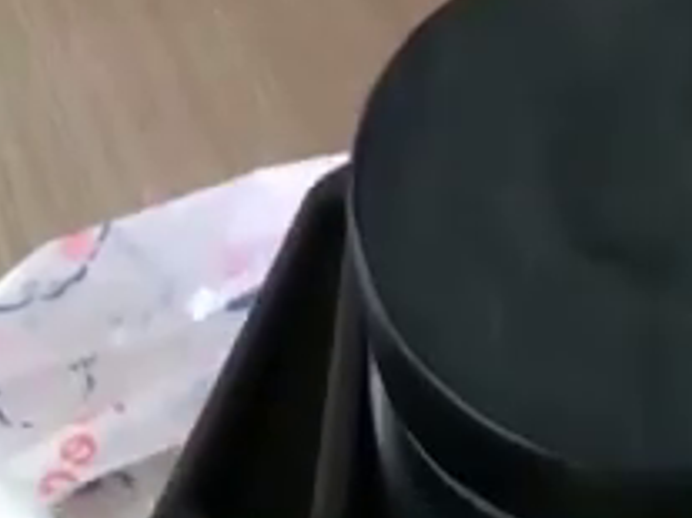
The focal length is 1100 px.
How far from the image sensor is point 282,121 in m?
0.468

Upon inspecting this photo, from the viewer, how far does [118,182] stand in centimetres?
44.7

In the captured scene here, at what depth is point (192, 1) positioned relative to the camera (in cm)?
49.4

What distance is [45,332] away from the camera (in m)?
0.350

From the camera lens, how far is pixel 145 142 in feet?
1.497

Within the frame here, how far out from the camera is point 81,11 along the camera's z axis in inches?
19.04

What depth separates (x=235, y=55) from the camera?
48.2 centimetres

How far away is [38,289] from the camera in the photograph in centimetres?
34.8

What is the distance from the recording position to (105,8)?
486mm
